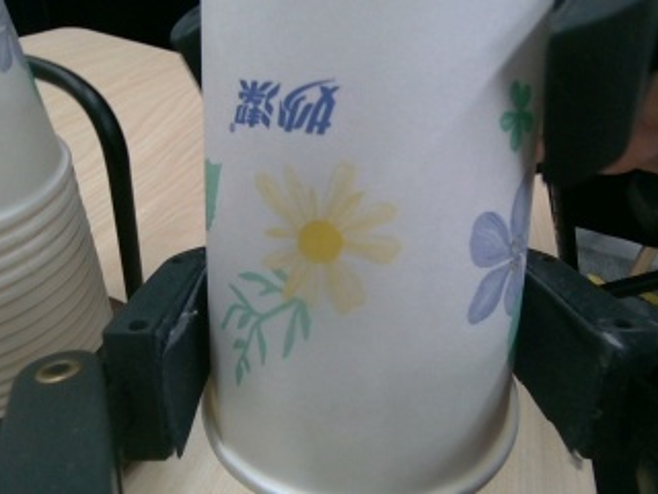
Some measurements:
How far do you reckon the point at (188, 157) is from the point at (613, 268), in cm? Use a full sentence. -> The 3D distance between the point at (188, 157) and the point at (613, 268) comes to 165.6 centimetres.
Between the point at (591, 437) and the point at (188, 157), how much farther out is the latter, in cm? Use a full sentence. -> From the camera, the point at (188, 157) is more distant than the point at (591, 437) by 29.2 centimetres.
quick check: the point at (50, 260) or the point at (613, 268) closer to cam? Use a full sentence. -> Between the point at (50, 260) and the point at (613, 268), the one more in the foreground is the point at (50, 260).
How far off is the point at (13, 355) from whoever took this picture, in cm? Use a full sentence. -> The picture puts the point at (13, 355) at a depth of 12.3 centimetres.
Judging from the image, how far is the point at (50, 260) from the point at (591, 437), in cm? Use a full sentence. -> In the real scene, the point at (50, 260) and the point at (591, 437) are separated by 13.0 centimetres, point to point.
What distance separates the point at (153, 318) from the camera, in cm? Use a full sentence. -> The point at (153, 318) has a depth from the camera of 6.3 centimetres.
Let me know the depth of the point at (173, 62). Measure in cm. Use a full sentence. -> The depth at the point at (173, 62) is 51.6 centimetres.
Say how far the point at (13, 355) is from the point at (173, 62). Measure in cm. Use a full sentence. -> The 3D distance between the point at (13, 355) and the point at (173, 62) comes to 47.3 centimetres.
